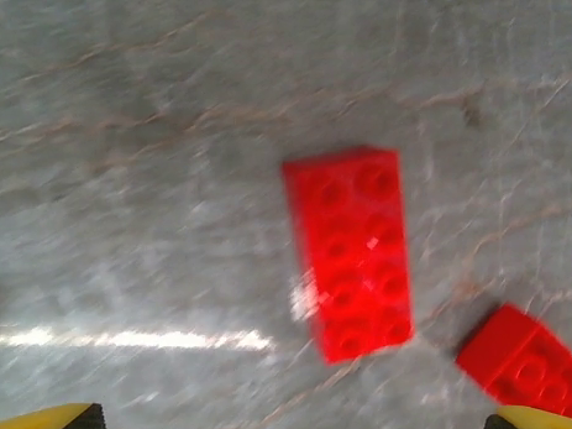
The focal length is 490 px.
the red lego @ (350, 254) depth (from camera) - 14.5 cm
point (216, 58) depth (from camera) - 14.2 cm
point (21, 45) depth (from camera) - 12.9 cm
point (426, 273) depth (from camera) - 17.6 cm
point (357, 291) depth (from camera) - 14.8 cm
point (250, 376) depth (from camera) - 16.8 cm
Euclidean distance point (42, 198) to the red lego @ (350, 254) - 9.0 cm
point (169, 169) distance to camera - 14.5 cm
